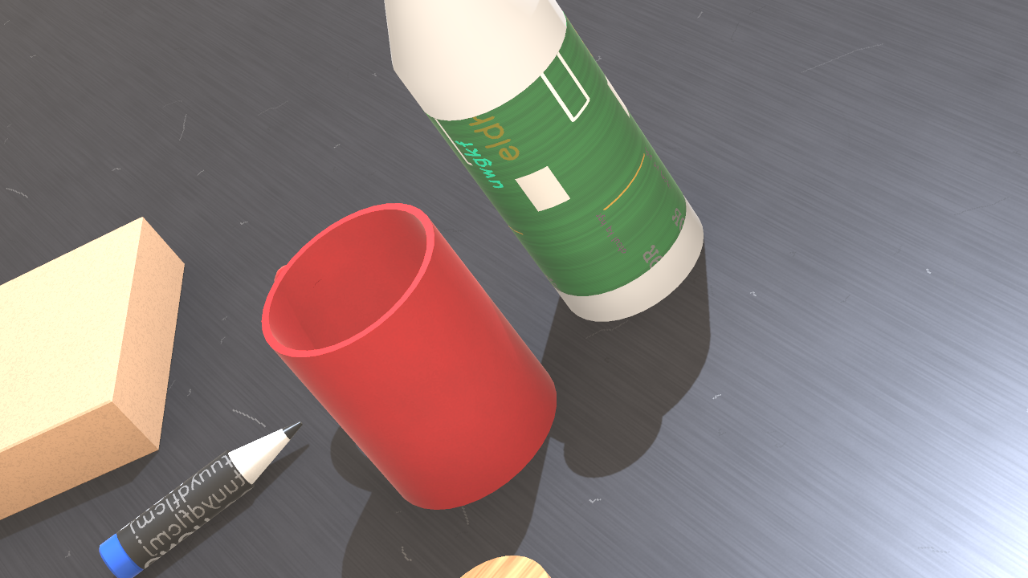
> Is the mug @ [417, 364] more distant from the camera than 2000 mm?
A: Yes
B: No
B
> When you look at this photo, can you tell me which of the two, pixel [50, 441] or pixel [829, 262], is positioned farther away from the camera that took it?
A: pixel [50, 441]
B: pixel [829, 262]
A
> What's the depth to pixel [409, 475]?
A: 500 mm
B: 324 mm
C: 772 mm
C
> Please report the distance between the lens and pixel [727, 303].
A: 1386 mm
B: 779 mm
B
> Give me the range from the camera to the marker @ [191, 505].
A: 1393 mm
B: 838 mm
B
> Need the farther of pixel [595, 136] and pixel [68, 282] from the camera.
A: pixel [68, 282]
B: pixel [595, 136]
A
